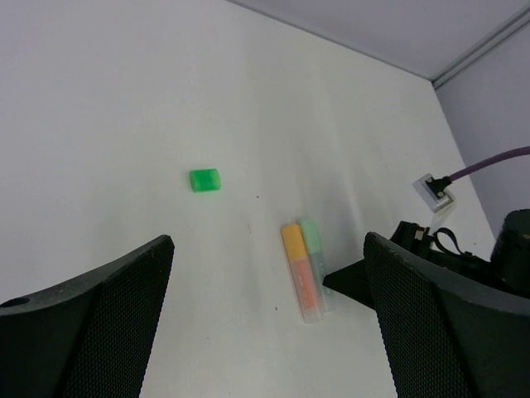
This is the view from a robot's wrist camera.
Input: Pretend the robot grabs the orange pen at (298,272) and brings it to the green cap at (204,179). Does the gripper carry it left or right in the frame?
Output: Left.
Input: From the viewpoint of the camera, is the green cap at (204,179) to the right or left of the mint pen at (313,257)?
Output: Left.
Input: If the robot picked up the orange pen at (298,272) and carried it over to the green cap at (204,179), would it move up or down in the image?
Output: Up.
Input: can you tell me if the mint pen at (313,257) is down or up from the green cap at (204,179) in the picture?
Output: Down.
